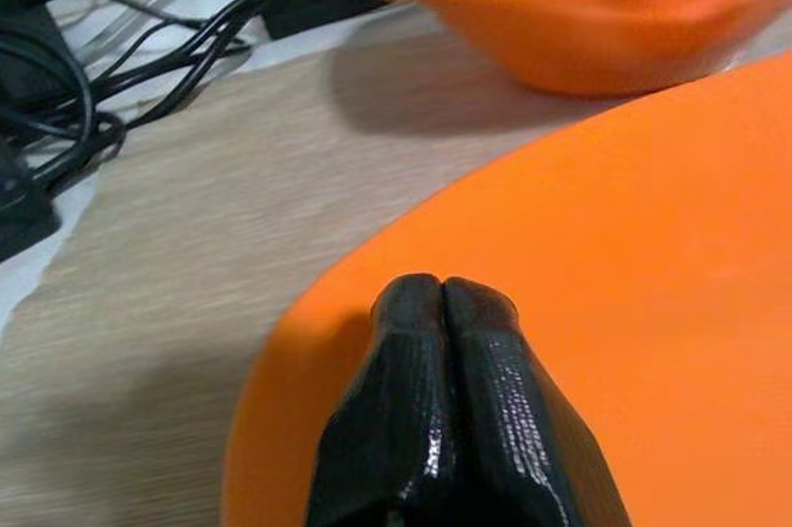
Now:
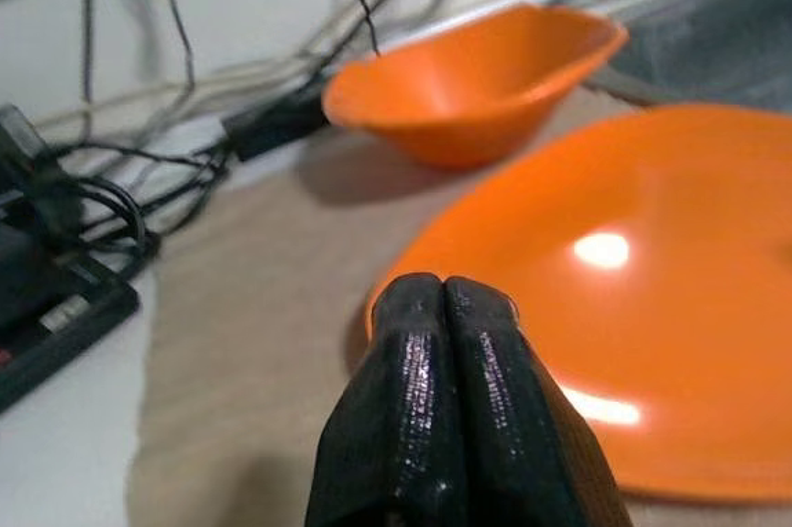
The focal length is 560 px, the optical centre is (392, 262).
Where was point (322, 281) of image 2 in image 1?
[288, 251]
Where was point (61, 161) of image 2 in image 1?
[51, 8]
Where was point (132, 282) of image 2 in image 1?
[64, 185]
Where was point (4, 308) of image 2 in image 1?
out of view
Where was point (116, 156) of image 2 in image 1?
[122, 8]
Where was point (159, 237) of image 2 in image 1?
[124, 128]
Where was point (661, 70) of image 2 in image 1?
out of view
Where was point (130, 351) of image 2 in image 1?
[7, 298]
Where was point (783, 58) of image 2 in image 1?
out of view
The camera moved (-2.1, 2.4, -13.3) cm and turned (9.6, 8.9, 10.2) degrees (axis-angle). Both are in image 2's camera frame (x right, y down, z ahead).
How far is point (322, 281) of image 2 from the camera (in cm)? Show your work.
Match in image 1: (288, 251)
Lens distortion: small
Corrected for the turn = (288, 251) rotated by (-9.6, -8.9, -10.2) degrees = (201, 375)
Disparity in x = 201 − 322 = -121 px
Pixels from centre = 201 − 392 = -191 px
Depth = (focal length × move right − pixels from centre × move ahead) / disparity = (560 × (-2.1) − (-191) × (-13.3)) / (-121) = (-1176 − 2540.3) / (-121) = -3716.3 / (-121) = 30.7 cm
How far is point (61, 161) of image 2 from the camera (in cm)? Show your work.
Match in image 1: (51, 8)
Lens distortion: small
Corrected for the turn = (51, 8) rotated by (-9.6, -8.9, -10.2) degrees = (-94, 165)
Disparity in x = -94 − 61 = -155 px
Pixels from centre = -94 − 392 = -486 px
Depth = (focal length × move right − pixels from centre × move ahead) / disparity = (560 × (-2.1) − (-486) × (-13.3)) / (-155) = (-1176 − 6463.8) / (-155) = -7639.8 / (-155) = 49.3 cm
